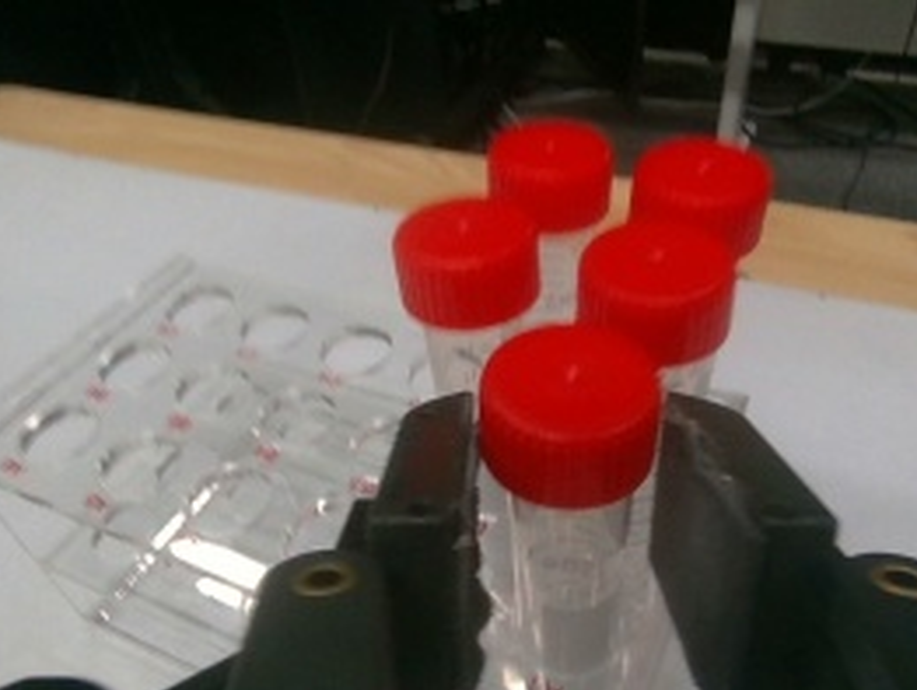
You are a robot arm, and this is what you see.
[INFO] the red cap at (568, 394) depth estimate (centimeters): 7.6
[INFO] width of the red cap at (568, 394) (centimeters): 1.8
